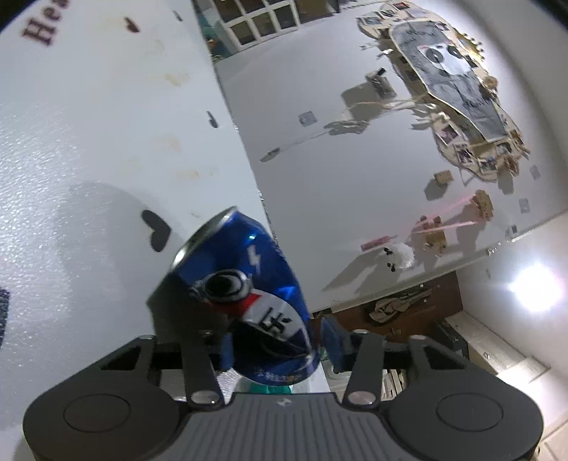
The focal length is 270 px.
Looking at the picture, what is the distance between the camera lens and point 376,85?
0.759 m

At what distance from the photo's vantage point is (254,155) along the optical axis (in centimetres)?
92.3

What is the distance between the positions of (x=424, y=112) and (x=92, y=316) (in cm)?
105.4

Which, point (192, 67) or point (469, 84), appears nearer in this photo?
point (192, 67)

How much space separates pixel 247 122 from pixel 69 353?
1016mm

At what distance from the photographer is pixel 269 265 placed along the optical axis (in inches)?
5.05

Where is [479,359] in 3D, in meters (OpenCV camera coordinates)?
(1.709, 0.873, 1.734)

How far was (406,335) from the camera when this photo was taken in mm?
2846

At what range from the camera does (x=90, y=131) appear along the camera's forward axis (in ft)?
0.359

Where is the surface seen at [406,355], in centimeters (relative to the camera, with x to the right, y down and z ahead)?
(4.5, 3.5, 8.6)

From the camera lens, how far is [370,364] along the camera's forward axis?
77 millimetres

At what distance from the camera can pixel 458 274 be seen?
2598mm

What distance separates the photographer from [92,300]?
3.63 inches

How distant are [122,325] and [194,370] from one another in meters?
0.057

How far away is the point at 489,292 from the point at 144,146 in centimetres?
266.6

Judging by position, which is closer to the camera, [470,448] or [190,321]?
[470,448]

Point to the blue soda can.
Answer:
[245,298]

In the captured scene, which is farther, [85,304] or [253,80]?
[253,80]
